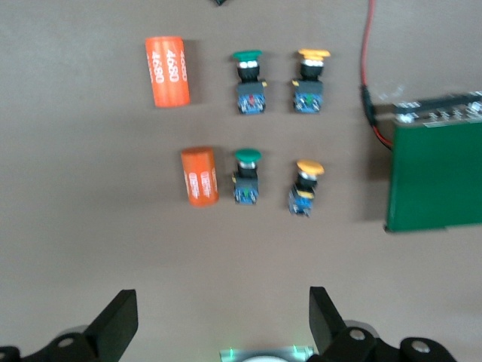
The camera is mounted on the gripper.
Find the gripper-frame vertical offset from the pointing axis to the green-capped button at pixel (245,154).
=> Up by 8.1 cm
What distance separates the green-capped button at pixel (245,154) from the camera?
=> 41.5 cm
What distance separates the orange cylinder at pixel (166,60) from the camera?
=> 35.1 cm
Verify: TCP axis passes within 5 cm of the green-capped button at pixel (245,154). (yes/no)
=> No
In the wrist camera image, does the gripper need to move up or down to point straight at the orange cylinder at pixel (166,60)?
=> Up
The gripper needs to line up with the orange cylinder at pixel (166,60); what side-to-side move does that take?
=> Left by 8.2 cm
